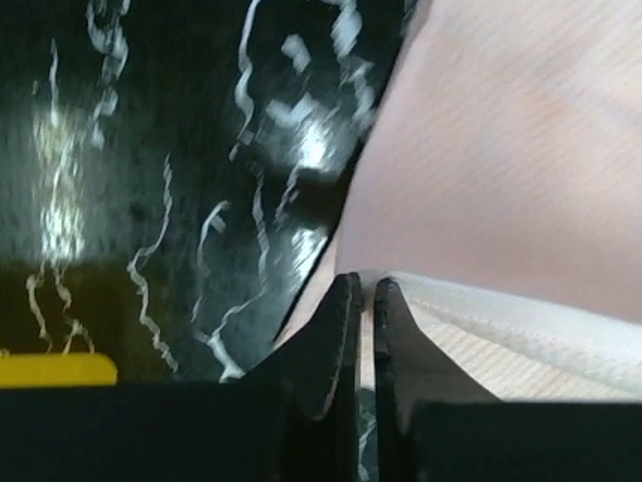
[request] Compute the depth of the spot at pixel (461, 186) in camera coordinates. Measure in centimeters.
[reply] 22.5 centimeters
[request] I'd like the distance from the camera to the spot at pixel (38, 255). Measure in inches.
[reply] 8.2 inches
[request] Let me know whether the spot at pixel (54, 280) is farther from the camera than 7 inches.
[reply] yes
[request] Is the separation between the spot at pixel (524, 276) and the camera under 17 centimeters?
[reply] no
